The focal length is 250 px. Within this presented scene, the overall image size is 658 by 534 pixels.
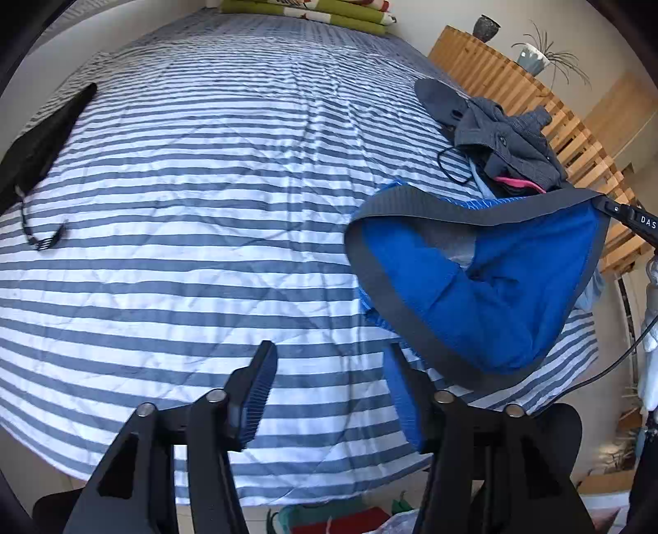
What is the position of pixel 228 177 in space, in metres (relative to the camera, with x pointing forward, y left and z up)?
(0.216, 0.098, 0.098)

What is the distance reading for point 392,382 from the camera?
0.097 m

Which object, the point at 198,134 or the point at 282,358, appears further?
the point at 198,134

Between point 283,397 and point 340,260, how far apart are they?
11.9cm

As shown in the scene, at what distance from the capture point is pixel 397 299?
0.537ft

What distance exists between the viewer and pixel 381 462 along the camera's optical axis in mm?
148

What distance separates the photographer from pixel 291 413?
6.07 inches

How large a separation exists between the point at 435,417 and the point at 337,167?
0.254 m

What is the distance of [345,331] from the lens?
7.44 inches

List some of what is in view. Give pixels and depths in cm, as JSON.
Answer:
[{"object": "striped bed cover", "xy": [206, 206], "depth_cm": 19.8}]

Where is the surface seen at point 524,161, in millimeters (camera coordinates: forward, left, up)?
(257, -289, 172)

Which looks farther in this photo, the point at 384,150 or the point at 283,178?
the point at 384,150

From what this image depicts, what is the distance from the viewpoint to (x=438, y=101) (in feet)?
1.292

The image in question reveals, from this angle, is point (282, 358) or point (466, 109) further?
point (466, 109)

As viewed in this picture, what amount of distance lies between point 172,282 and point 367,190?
0.682 ft

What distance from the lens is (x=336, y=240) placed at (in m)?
0.220

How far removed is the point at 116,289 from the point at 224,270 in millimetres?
99

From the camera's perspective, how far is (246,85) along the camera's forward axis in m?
0.294
